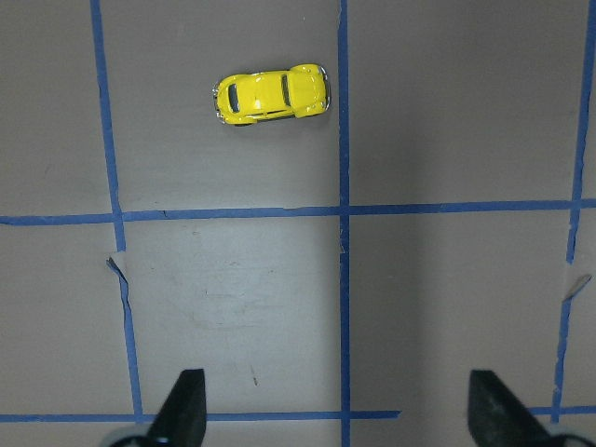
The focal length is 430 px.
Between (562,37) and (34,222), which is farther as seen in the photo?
(34,222)

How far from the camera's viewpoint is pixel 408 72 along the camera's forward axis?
429 mm

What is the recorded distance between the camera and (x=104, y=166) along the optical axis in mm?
450

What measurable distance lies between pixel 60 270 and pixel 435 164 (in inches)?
16.53

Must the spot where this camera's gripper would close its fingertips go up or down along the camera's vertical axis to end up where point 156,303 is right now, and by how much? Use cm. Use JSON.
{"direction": "down", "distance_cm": 3.1}

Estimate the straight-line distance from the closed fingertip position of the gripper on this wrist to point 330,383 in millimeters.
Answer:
356

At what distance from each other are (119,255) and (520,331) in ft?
1.475

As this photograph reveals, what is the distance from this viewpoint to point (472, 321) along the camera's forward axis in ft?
1.566

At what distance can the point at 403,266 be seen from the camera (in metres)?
0.466

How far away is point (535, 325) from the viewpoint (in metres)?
0.477

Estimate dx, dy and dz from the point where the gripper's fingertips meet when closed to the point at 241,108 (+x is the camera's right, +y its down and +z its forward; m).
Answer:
(-0.069, -0.167, 0.250)

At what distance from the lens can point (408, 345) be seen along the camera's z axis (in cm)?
48.3

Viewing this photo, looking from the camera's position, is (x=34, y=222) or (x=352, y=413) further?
(x=352, y=413)

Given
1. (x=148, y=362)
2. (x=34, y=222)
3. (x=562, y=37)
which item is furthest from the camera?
(x=148, y=362)

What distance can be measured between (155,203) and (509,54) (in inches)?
15.38

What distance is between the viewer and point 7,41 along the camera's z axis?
0.427 m

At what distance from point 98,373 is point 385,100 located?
440 millimetres

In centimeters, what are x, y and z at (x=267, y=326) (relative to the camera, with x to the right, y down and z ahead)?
(-3.8, 11.6, 48.1)

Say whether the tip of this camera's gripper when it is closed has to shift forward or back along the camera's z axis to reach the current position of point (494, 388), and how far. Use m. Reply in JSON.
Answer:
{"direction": "back", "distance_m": 0.031}

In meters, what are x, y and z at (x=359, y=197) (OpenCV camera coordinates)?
(0.061, -0.026, 0.453)

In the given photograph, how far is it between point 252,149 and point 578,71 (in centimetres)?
33.5

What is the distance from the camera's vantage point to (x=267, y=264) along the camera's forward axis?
0.468 m

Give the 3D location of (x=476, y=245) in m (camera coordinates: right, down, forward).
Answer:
(0.186, 0.024, 0.461)

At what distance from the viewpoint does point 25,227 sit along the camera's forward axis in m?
0.463

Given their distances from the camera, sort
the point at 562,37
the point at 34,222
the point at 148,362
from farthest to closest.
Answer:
the point at 148,362, the point at 34,222, the point at 562,37

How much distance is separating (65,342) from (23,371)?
0.065 m
